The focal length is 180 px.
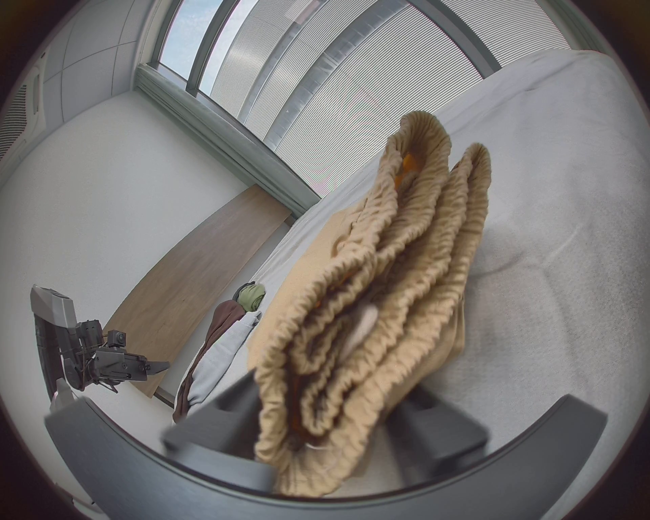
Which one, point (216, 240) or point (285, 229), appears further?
point (285, 229)

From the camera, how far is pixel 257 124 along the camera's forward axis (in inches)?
42.33

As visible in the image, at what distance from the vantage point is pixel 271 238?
1225 millimetres

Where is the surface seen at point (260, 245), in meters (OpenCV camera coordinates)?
(-0.434, -0.100, 1.137)

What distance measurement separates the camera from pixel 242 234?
3.568 ft

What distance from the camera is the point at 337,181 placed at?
3.896 ft

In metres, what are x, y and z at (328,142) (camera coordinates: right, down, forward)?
(0.023, -0.770, 1.020)

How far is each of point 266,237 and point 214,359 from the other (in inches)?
37.61

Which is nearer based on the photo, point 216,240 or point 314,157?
point 216,240

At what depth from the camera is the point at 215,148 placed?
1.124 m

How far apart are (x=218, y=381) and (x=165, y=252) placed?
89.7cm

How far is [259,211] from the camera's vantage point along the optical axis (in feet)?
4.047

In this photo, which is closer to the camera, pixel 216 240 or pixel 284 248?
pixel 284 248

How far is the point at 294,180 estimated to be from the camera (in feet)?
3.968

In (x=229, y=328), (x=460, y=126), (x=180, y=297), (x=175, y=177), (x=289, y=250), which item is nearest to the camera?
(x=460, y=126)

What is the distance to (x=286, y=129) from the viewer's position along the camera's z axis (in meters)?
1.041

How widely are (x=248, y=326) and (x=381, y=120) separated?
117.4 centimetres

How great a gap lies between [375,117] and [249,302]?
1129 mm

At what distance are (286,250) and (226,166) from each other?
3.734 feet

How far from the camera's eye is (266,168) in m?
1.152

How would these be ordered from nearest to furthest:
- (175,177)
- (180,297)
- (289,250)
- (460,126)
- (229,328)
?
(460,126) < (229,328) < (289,250) < (180,297) < (175,177)

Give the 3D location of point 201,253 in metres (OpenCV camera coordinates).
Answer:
(-0.715, -0.041, 0.887)

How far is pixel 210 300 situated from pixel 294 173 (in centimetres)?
102.8
